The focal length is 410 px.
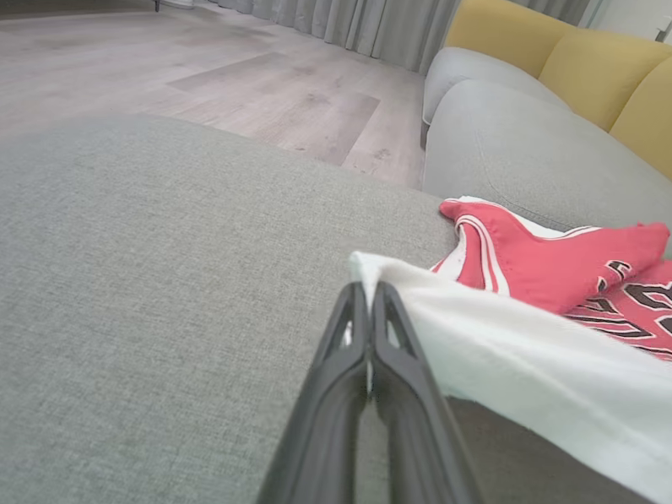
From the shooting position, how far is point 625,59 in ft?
4.81

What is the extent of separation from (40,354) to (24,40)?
6.208ft

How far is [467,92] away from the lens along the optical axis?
4.151ft

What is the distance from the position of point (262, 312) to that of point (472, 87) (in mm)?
1335

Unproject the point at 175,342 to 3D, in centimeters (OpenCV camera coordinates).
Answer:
(-6.9, 3.9, 18.1)

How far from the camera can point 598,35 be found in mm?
1872

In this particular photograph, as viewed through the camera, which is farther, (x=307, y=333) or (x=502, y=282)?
(x=502, y=282)

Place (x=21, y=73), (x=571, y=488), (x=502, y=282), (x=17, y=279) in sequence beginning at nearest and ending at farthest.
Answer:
(x=571, y=488)
(x=17, y=279)
(x=502, y=282)
(x=21, y=73)

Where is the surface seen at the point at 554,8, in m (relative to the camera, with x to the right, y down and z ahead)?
(1.624, -1.828, 2.954)

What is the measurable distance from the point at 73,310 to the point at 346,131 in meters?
1.58

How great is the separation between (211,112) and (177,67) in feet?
1.53

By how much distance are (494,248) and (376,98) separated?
214.0 centimetres

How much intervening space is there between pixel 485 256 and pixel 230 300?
178mm

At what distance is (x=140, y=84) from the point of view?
4.858ft

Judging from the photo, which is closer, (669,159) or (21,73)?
(669,159)

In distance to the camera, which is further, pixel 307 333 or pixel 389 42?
pixel 389 42

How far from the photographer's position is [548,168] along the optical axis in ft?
2.16

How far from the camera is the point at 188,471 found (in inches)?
5.55

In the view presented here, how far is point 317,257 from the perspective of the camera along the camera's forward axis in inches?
9.99

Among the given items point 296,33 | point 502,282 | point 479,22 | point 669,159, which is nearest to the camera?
point 502,282

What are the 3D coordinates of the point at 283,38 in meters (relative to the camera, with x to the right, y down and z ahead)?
(-0.369, -1.507, 2.958)

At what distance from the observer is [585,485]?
0.16 meters

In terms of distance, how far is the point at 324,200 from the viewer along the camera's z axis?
326 mm
